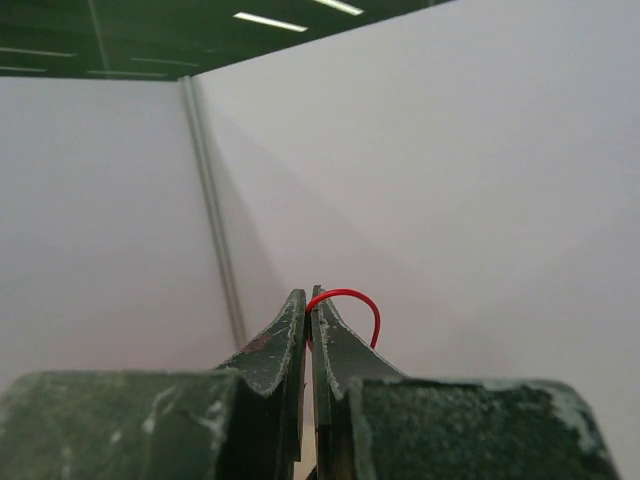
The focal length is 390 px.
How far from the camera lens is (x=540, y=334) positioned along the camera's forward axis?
0.668 meters

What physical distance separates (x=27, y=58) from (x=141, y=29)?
0.924 m

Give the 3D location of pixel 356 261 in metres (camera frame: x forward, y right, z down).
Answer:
(0.851, 0.080, 0.039)

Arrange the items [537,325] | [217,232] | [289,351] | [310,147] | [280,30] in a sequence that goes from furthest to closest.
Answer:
[280,30] → [217,232] → [310,147] → [537,325] → [289,351]

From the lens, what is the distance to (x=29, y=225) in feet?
2.348

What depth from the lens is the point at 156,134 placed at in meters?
0.908

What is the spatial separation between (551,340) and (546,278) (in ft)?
0.368

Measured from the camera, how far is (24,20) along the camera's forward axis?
2789mm

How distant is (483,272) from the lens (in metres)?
0.694

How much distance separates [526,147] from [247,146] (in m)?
0.605

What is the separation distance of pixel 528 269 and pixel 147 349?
831 mm

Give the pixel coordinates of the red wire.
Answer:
(362, 298)

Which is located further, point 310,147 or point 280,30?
point 280,30

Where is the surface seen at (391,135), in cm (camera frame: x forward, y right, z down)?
(71.8, 13.2, -19.8)

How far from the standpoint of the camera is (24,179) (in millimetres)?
706

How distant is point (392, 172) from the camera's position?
29.16 inches

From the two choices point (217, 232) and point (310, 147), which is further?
point (217, 232)

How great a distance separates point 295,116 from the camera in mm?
833
